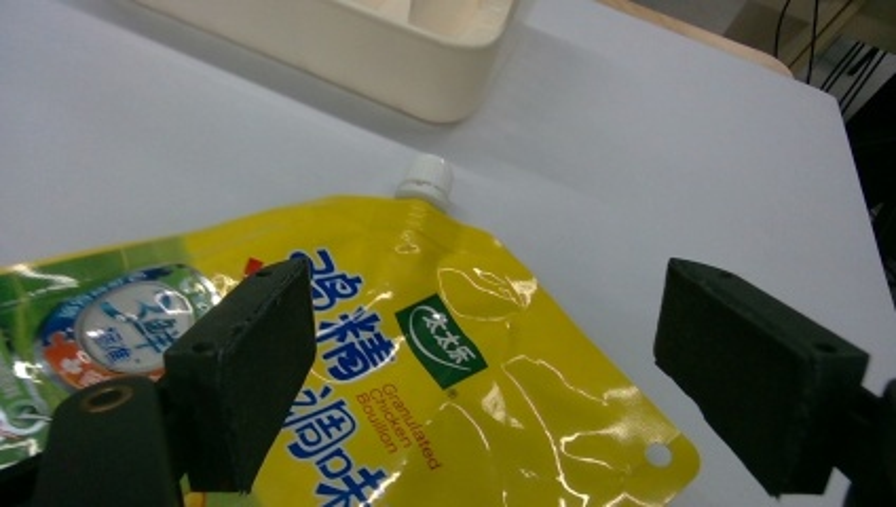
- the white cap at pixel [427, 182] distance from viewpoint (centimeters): 18
